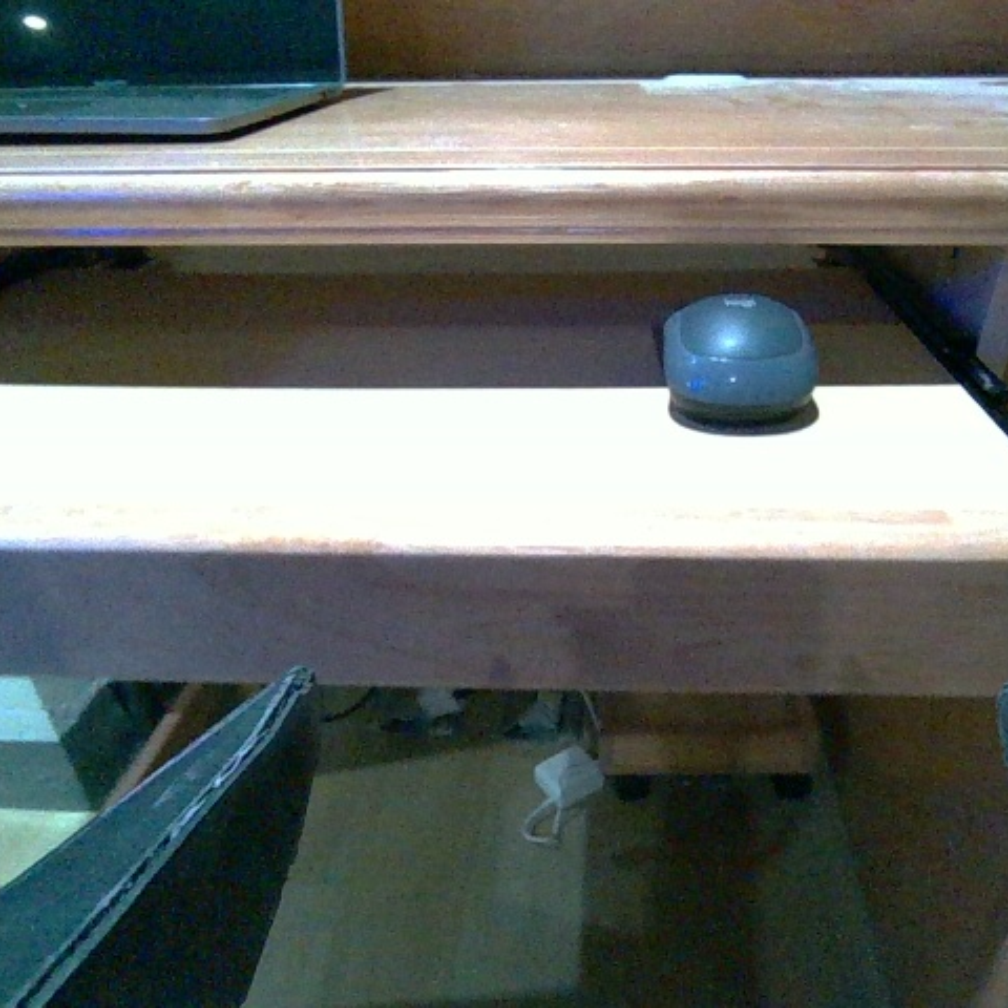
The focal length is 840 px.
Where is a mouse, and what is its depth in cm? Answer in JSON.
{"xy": [742, 358], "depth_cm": 28.8}
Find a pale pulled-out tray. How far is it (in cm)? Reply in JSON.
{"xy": [334, 450], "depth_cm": 29.1}
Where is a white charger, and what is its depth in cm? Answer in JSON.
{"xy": [568, 775], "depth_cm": 101.2}
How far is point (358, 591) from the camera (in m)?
0.201
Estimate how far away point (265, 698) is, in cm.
9.1
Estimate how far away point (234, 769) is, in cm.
8.0
